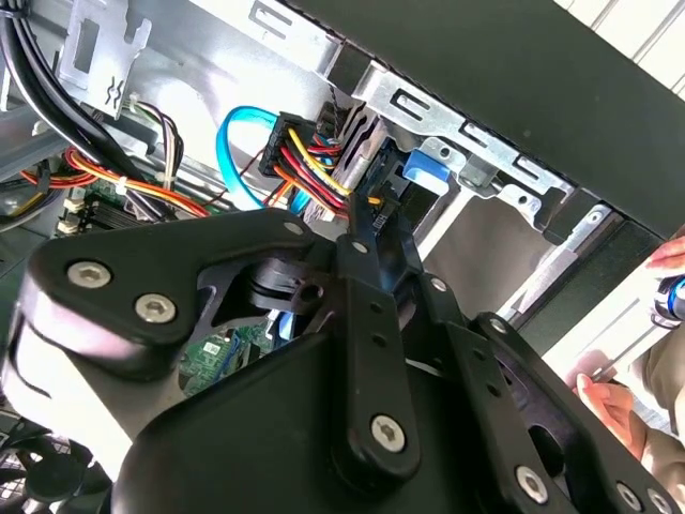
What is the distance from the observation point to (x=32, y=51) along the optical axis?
157 millimetres

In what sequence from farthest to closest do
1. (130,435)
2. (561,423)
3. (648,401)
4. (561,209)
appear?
(648,401) → (561,209) → (561,423) → (130,435)

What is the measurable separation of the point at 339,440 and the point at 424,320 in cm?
5.2

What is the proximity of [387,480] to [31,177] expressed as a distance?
28.9cm

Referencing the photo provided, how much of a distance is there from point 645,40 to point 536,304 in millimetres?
233

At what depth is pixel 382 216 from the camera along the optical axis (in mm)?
160

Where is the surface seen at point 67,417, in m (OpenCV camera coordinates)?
(-0.046, 0.027, 0.071)

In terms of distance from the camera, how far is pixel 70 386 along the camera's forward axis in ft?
0.221

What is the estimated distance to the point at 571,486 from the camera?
8.4 cm

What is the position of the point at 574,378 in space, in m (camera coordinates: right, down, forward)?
(0.236, 0.125, 0.425)

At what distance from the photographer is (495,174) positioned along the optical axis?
153mm

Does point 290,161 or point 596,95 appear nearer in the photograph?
point 596,95

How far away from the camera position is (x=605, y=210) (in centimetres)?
14.8

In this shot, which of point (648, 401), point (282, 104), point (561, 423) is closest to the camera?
point (561, 423)

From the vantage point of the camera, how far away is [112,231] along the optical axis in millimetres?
79

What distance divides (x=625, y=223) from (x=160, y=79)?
0.925 ft

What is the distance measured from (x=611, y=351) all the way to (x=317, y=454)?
44.1cm

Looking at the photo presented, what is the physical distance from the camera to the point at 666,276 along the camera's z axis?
0.345 metres

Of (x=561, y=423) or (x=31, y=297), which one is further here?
(x=561, y=423)

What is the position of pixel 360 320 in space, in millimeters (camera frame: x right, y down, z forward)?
(4, 13, 86)

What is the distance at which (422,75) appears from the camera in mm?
121

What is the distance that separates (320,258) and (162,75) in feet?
0.778

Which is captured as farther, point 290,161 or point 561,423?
point 290,161
